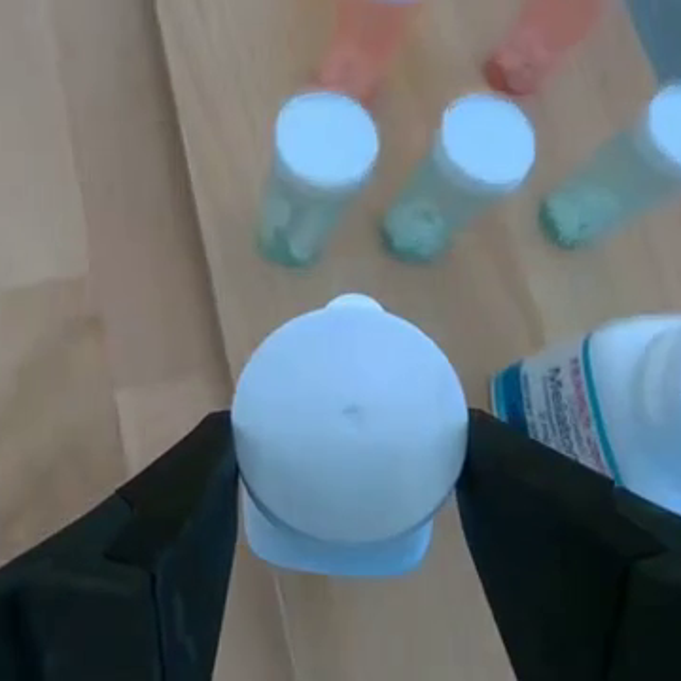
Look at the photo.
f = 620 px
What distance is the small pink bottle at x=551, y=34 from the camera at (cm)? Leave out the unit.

21.0

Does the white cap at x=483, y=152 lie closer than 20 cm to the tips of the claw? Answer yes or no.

Yes

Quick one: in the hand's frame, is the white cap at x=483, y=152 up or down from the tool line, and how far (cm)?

up 4.5

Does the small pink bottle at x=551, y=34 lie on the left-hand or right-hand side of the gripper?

right

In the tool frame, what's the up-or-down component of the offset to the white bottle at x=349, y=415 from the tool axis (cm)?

up 0.9

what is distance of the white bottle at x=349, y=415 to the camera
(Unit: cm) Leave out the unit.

10.1

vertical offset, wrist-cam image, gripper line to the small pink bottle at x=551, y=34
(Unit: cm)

up 8.0

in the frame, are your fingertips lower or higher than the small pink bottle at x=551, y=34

Lower

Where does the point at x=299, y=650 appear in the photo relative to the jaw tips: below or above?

Below

